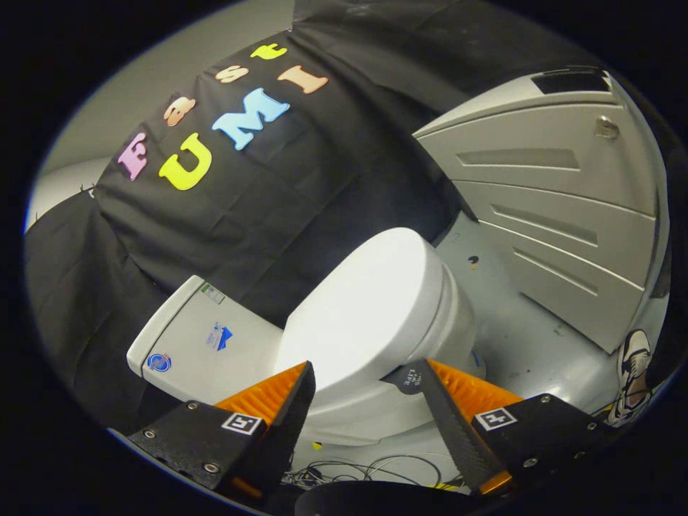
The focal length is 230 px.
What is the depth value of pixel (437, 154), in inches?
About 12.9 in from the camera.
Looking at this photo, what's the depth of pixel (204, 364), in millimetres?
342 mm from the camera.
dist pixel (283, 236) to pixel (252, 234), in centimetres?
Best guess: 15.5 cm.
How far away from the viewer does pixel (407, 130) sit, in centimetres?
Pixel (407, 130) sits about 96.8 cm away.
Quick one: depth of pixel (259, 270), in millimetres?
That's 1108 mm.
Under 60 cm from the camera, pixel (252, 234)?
No.
